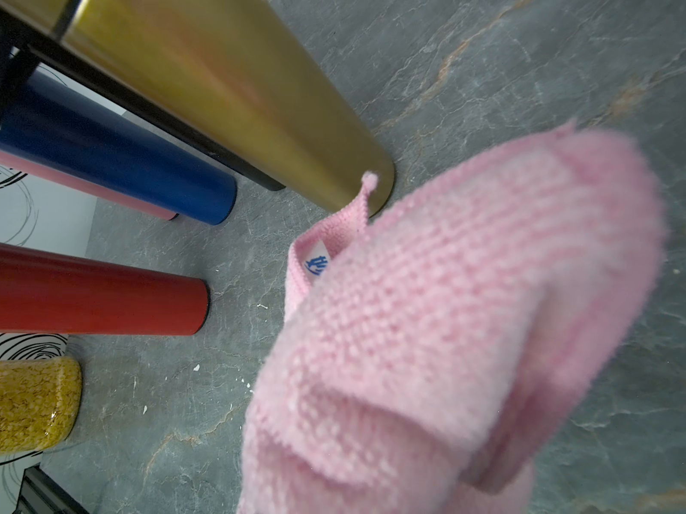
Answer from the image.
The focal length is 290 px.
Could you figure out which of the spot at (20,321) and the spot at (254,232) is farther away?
The spot at (254,232)
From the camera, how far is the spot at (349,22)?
About 29.7cm
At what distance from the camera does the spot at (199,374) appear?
About 31.3cm
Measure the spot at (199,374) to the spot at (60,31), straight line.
About 30.3cm
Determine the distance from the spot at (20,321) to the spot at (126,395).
About 23.9cm
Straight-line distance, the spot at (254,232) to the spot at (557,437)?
About 28.2cm
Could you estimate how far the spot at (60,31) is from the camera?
About 8.6cm
